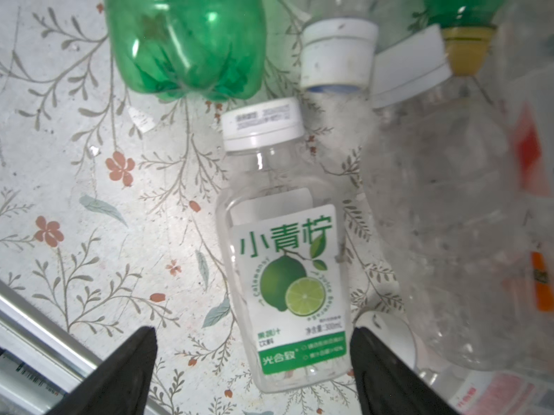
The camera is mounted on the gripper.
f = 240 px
- Looking at the image, how far left or right of the fingertips is the green bottle @ (x=185, y=47)?
- 22 millimeters to the left, more or less.
- The gripper should point straight at the lime-drink bottle @ (x=285, y=254). How far must it move in each in-plane direction?
- Slide 17 millimeters to the right and 14 millimeters up.
- By how much should the gripper move forward to bring its tips level with the lime-drink bottle @ (x=285, y=254)?
- 33 millimeters forward.
- Determine the axial distance between the fingertips and the green bottle @ (x=185, y=47).
- 31 millimeters from the fingertips.
